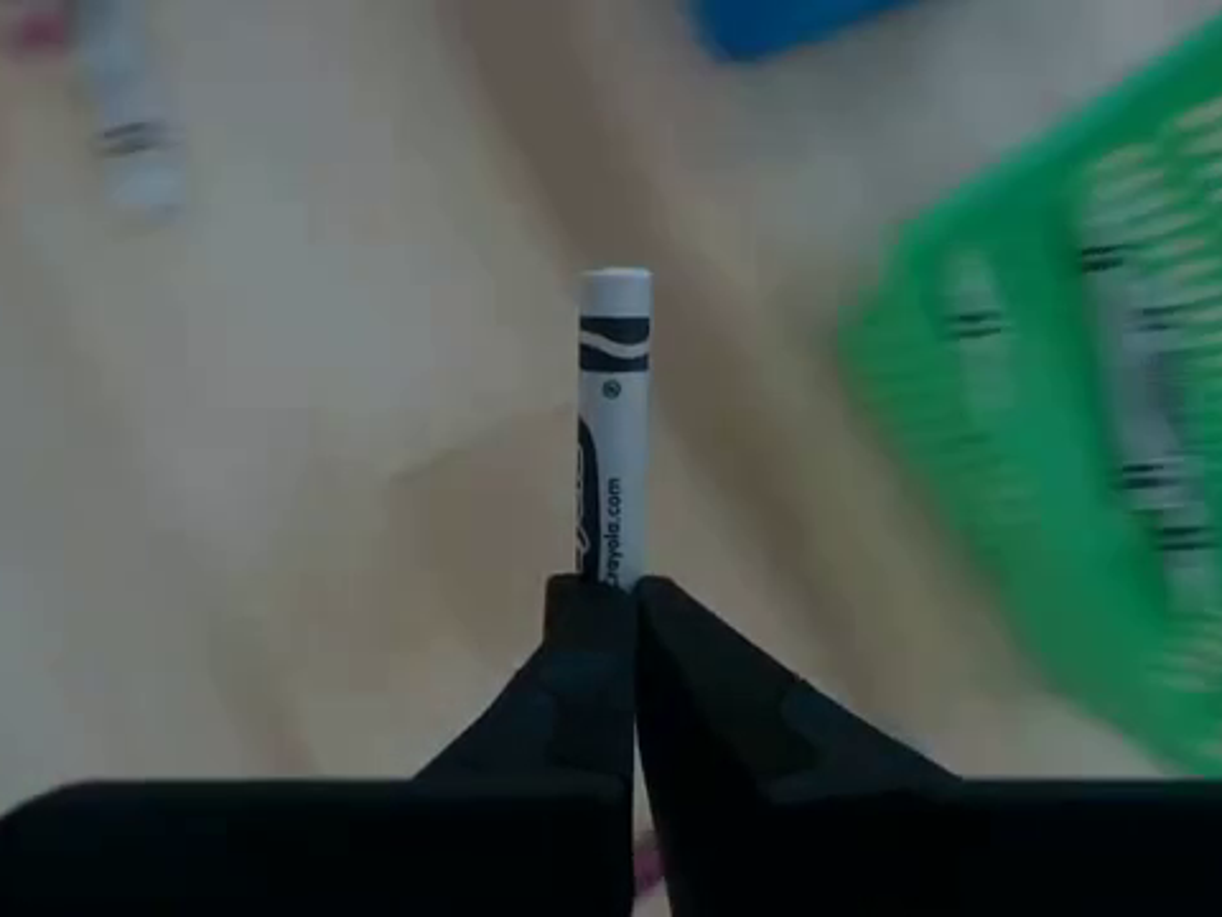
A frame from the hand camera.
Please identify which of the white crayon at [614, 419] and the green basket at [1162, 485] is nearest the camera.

the white crayon

